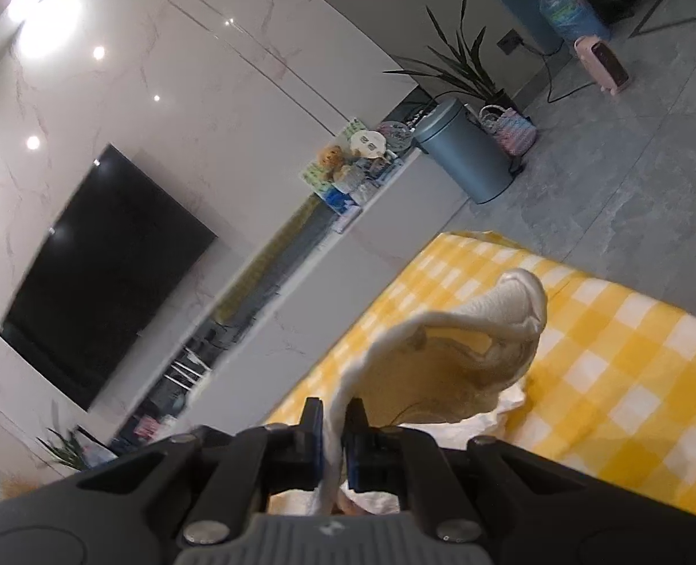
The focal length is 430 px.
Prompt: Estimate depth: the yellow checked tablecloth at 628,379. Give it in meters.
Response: 0.24 m

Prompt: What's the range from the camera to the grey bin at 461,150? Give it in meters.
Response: 1.58 m

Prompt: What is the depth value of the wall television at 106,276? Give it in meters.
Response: 1.79 m

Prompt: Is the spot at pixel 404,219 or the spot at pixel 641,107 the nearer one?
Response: the spot at pixel 641,107

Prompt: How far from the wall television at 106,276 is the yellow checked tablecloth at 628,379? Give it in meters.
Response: 2.04 m

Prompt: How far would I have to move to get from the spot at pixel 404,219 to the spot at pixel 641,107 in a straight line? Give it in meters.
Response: 1.09 m

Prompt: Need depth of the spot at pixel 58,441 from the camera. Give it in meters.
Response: 2.00 m

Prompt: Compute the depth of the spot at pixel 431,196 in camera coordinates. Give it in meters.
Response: 1.81 m

